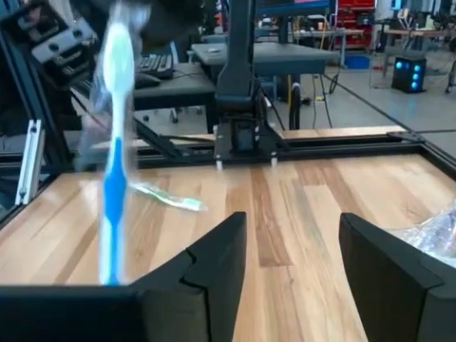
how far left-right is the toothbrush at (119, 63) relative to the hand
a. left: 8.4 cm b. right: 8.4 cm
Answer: a
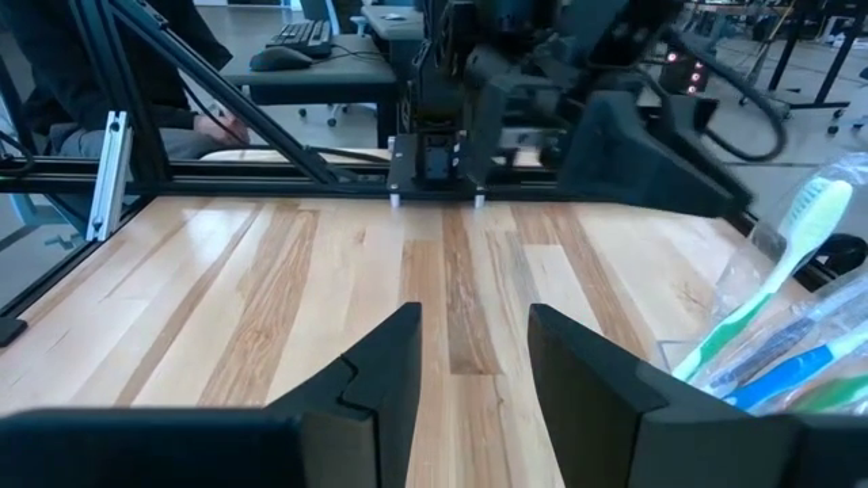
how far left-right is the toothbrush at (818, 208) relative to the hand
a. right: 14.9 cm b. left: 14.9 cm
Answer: a
